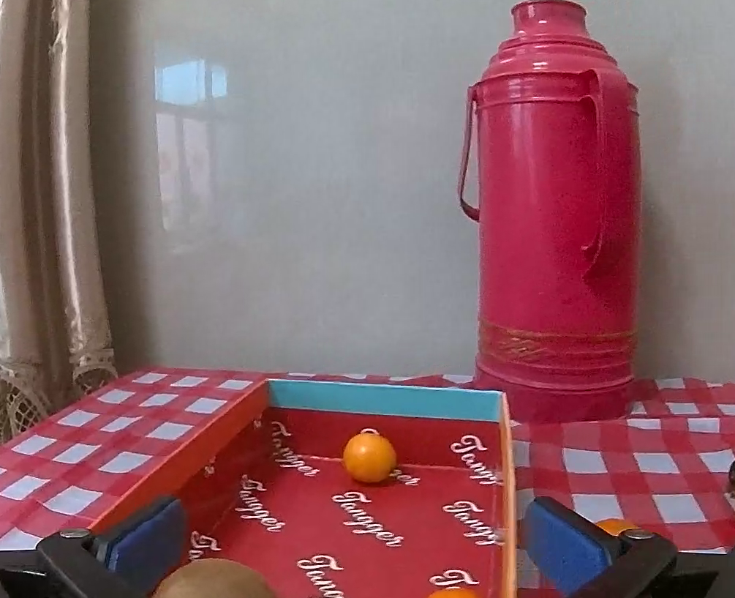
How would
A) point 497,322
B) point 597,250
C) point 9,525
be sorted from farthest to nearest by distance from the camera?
point 497,322 > point 597,250 > point 9,525

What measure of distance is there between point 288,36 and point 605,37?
1.155ft

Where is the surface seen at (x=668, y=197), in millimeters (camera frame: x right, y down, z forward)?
(319, -116, 515)

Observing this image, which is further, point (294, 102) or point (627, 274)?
point (294, 102)

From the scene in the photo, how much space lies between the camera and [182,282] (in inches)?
25.86

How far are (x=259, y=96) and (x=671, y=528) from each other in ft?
1.909

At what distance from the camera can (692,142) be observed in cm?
49.8

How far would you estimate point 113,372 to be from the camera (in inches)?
25.21

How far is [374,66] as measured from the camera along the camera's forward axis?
0.566 meters

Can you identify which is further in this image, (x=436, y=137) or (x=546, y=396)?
(x=436, y=137)

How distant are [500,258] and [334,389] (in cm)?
17.5

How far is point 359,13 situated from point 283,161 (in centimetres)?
19.3

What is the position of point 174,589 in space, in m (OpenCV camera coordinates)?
(-0.074, 0.108, 0.177)

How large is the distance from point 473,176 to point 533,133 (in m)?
0.136

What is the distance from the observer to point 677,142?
503 mm

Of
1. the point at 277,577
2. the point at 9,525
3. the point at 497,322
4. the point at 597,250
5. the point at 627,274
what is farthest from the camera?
the point at 497,322

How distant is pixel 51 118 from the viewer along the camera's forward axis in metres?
0.572

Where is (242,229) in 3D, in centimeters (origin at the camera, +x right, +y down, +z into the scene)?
(-14.5, -8.3, 62.8)

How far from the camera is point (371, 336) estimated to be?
0.610 meters

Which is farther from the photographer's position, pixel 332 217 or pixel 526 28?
pixel 332 217

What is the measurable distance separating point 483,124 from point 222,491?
1.140 feet

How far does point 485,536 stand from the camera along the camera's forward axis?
0.277 meters

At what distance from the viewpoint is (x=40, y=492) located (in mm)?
318
